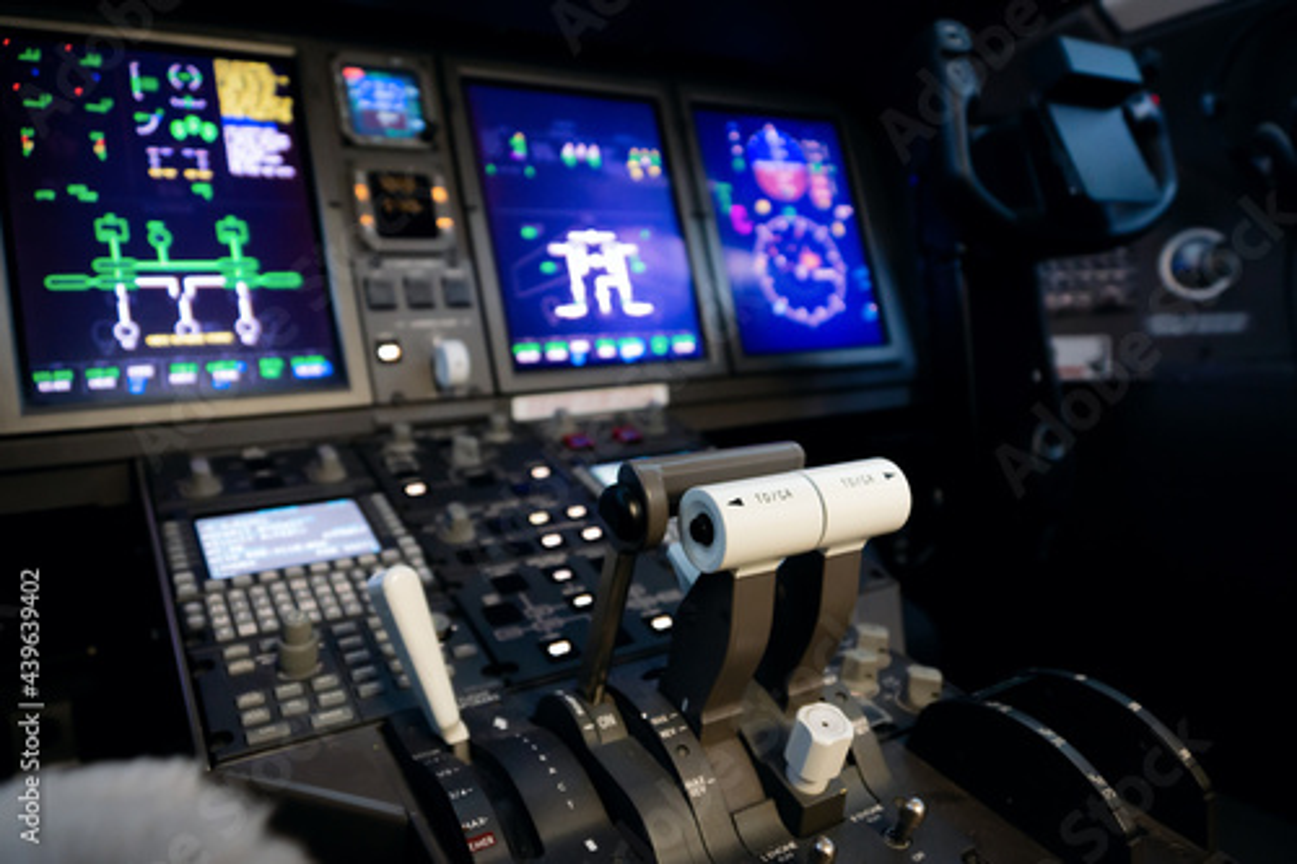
What's your best estimate of how long the screen bezel at pixel [488, 247] is, in cm?
Answer:
30.3
Tell me if the screen bezel at pixel [488, 247] would slide into a 47 cm opening without touching the sides. Reply YES or NO.
Answer:
YES
the avionics screen at pixel [582, 229] how wide
In cm, please.
Answer:
16.9
How long is it, the avionics screen at pixel [582, 229], in cm?
Answer:
26.1
